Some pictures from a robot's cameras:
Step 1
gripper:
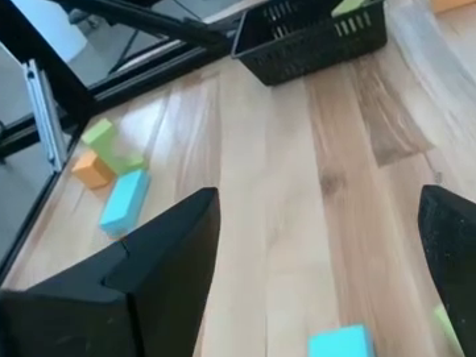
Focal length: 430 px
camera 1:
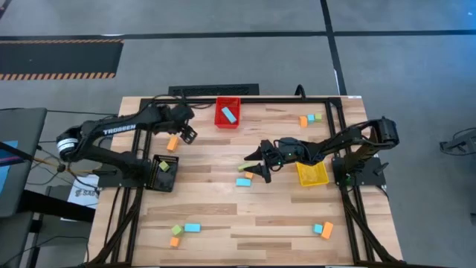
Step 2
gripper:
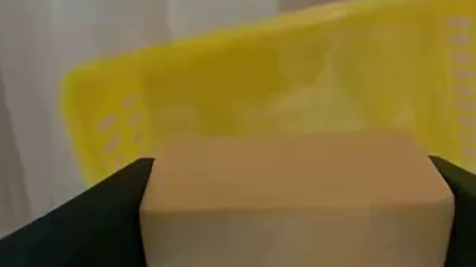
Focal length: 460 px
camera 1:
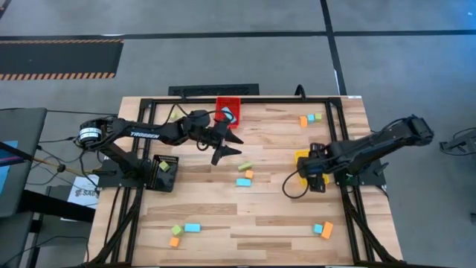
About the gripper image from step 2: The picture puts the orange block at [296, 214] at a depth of 8.5 cm.
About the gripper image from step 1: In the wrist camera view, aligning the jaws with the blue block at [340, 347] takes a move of 1.7 cm to the right and 11.0 cm down.
